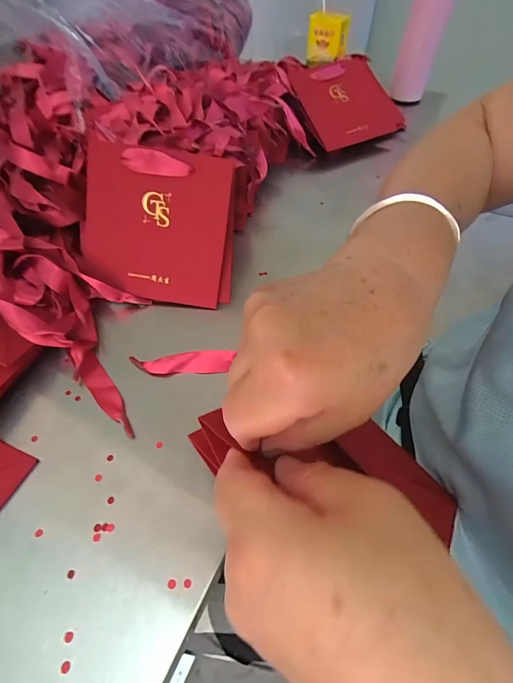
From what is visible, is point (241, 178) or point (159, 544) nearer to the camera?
point (159, 544)

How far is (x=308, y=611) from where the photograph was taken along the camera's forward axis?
0.093 meters

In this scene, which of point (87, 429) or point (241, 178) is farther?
point (241, 178)

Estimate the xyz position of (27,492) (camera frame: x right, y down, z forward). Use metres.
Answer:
(-0.168, 0.111, 0.240)

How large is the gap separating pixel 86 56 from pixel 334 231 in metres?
0.370

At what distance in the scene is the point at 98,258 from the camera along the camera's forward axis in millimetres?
329

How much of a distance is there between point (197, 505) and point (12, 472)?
0.467 feet

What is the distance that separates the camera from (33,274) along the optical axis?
1.038 feet

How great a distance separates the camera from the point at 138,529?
8.99 inches

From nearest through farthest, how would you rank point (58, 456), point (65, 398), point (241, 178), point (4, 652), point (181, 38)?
1. point (4, 652)
2. point (58, 456)
3. point (65, 398)
4. point (241, 178)
5. point (181, 38)

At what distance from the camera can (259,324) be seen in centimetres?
13.5

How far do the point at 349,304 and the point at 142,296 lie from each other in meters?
0.257

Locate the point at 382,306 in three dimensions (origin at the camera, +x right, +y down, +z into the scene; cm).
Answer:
(5.3, -1.5, 13.7)

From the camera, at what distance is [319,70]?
20.10 inches

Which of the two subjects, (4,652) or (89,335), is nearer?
(4,652)

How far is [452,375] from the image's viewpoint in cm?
25.9

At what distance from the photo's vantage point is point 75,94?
39.2cm

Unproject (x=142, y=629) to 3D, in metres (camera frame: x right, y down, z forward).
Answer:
(-0.069, 0.174, 0.197)

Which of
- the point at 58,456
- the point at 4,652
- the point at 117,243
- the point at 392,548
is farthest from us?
the point at 117,243

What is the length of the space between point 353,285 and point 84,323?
0.259 metres

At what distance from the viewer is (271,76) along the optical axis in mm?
491

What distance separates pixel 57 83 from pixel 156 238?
326 millimetres

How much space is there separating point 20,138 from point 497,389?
0.580 m
